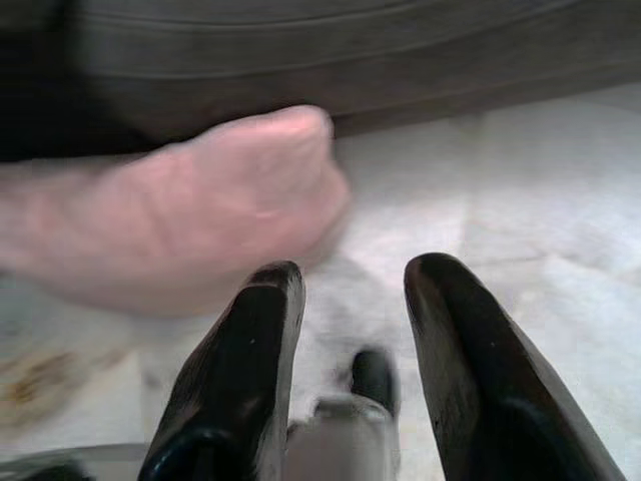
Query: For this image, determine the depth of pixel x=290, y=37. Roughly is fine. Spell it out.
Result: twelve inches
Query: Estimate the distance between the camera and pixel x=490, y=223. Roughly is fine. Spell it out.
Result: twenty-six inches
Query: pixel x=578, y=225 further than 11 inches from cam
True or false?
Result: true
Query: What depth would a depth sensor at the camera report for pixel x=203, y=101? Roughly is fine. Spell it out.
Result: thirteen inches
Query: Give me the range from the camera to pixel x=444, y=46. Roughly is fine. Spell it out.
Result: thirteen inches
Query: Determine whether pixel x=251, y=30 is positioned at a distance of less than 8.6 inches from the camera. True or false?
Result: false
